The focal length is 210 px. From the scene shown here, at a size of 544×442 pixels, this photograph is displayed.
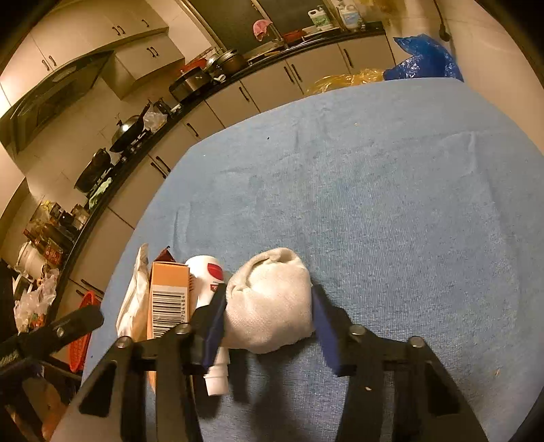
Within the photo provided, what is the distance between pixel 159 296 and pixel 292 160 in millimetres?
206

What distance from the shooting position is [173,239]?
0.267 m

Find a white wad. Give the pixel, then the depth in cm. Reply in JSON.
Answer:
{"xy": [270, 303], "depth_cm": 9.9}

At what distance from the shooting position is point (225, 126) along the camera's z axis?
1.565m

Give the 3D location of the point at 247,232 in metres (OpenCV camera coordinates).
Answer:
(-0.020, -0.002, 0.203)

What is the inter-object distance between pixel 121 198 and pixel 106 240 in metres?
0.225

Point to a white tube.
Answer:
(211,282)

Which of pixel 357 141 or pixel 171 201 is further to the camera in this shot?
pixel 171 201

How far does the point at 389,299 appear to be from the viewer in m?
0.108

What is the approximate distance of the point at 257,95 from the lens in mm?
1279

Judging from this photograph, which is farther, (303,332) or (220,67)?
(220,67)

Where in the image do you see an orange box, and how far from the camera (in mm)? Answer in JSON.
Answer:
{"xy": [168, 299], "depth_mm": 112}

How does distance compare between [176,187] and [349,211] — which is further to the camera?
[176,187]

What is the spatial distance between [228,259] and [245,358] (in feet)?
0.307

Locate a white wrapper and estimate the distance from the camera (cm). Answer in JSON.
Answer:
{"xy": [134, 299], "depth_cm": 14.8}

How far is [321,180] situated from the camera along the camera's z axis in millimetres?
197

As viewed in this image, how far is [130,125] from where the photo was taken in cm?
102.4

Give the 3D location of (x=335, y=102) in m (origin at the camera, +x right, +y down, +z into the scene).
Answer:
(0.116, -0.227, 0.293)

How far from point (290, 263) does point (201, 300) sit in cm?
6.1

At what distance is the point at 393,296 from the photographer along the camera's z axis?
0.353ft

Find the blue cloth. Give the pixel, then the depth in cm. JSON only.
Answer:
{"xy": [391, 204], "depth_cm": 14.4}

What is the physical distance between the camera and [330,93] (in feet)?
1.074
